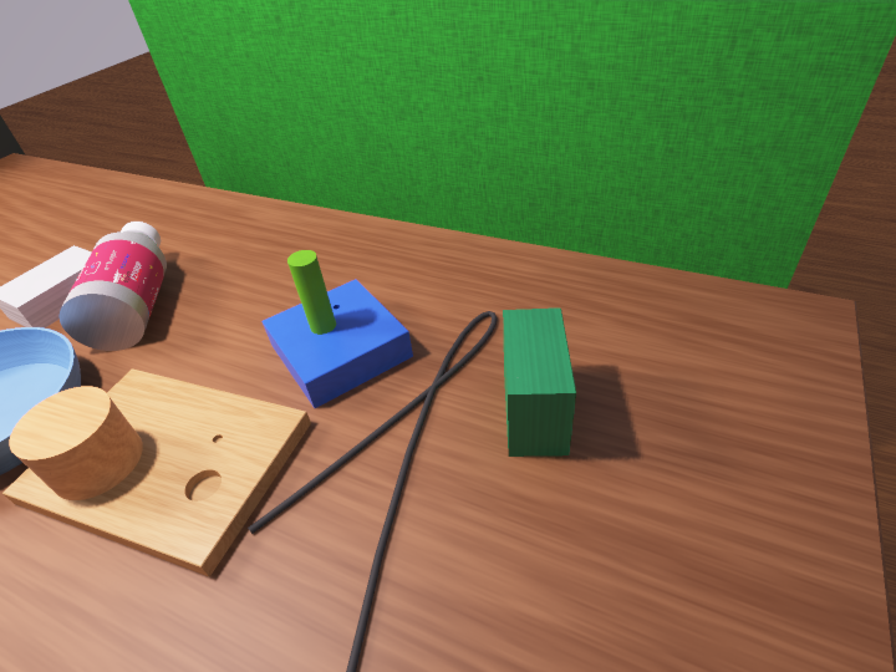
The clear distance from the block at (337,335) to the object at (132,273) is 3.5 inches.
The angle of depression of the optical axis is 42°.
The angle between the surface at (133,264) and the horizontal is 48°.
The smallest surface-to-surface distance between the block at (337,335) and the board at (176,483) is 0.4 inches.
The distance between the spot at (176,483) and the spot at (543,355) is 8.2 inches.
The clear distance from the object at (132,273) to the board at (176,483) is 1.4 inches.
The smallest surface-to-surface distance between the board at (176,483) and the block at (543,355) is 4.6 inches.
